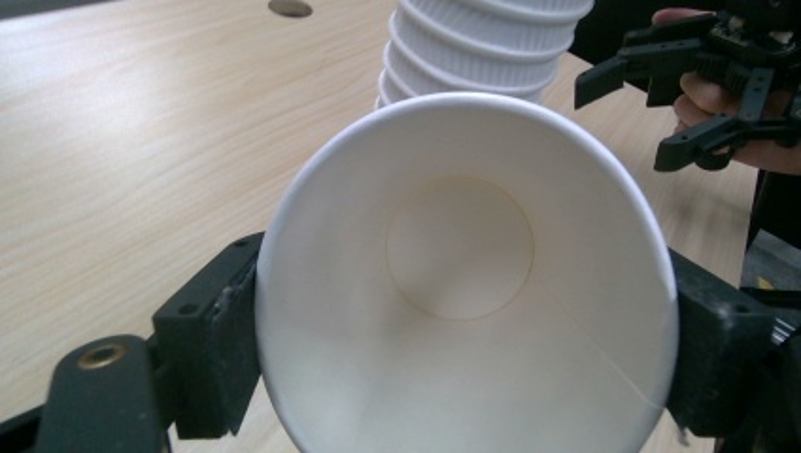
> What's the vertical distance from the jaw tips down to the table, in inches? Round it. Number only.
5
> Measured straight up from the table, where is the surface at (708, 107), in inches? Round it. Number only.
4
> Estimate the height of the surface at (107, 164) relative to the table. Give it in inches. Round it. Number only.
0
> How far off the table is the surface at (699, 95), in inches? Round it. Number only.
4
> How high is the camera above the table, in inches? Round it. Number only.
9
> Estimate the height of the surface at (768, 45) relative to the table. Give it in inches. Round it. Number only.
6
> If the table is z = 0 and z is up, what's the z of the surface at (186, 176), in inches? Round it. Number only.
0
